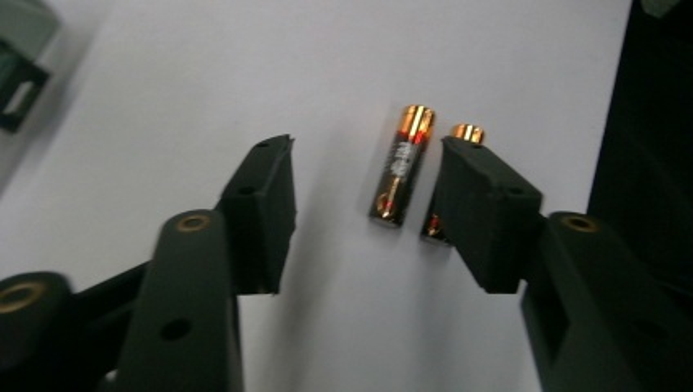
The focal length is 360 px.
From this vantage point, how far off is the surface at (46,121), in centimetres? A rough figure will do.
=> About 13 centimetres
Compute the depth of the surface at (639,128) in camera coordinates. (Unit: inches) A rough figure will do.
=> About 7 inches
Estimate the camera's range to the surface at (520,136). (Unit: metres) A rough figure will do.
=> About 0.16 metres
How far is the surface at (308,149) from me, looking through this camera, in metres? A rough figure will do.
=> About 0.14 metres
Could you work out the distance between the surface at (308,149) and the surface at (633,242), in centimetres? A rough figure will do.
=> About 15 centimetres
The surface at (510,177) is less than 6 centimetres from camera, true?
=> Nope
